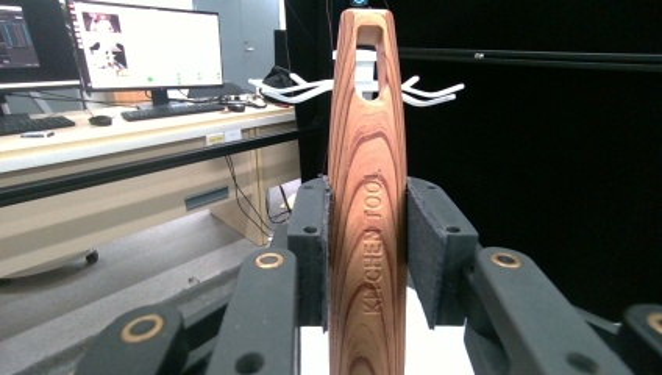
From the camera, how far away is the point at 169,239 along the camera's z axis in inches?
79.42

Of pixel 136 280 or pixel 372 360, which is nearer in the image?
pixel 372 360

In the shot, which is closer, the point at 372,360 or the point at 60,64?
the point at 372,360

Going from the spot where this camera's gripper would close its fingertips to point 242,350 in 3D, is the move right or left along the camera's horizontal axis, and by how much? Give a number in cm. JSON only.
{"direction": "left", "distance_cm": 2.2}

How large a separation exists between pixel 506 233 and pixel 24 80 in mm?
1959

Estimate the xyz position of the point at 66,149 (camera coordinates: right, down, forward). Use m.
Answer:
(-0.906, -0.132, 1.149)

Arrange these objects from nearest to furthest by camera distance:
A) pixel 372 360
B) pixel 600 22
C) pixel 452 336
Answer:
1. pixel 372 360
2. pixel 452 336
3. pixel 600 22

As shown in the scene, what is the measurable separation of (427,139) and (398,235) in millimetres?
1276

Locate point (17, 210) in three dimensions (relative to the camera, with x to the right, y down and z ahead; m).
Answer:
(-1.066, 0.076, 1.145)

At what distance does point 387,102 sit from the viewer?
0.10m

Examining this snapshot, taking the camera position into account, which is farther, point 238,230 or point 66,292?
point 238,230

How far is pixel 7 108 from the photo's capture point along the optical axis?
4.999 feet

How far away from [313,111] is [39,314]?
4.864 ft

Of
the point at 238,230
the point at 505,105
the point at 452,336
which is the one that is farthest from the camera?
the point at 238,230

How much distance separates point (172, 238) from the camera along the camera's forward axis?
6.659 ft

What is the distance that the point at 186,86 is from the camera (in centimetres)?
176.6

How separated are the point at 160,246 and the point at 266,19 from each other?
3571mm

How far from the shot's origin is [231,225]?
2132 millimetres

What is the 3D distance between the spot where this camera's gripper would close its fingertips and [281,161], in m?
1.82

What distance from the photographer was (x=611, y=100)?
90.1cm

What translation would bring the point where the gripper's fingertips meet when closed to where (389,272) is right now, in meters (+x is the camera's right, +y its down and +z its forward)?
(0.007, 0.016, -0.018)

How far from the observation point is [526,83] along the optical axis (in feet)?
3.36

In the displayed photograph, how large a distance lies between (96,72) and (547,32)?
5.721 ft

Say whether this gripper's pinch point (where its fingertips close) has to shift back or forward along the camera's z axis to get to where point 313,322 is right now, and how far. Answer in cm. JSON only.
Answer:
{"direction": "back", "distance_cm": 3.2}

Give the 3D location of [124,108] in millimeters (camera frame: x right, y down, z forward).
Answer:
(-1034, -395, 1680)

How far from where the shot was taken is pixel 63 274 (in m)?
1.70

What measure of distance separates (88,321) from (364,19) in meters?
1.79
